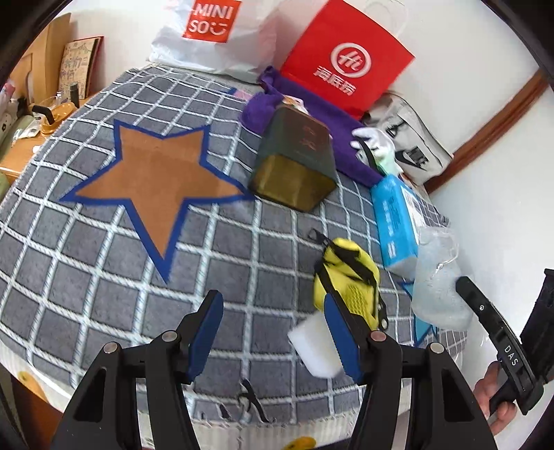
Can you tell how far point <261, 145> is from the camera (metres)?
0.228
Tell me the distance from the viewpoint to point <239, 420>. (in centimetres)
11.9
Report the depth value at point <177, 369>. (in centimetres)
5.8
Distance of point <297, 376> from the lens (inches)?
6.2
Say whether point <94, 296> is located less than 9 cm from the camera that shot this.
nope
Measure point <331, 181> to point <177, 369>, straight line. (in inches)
7.7
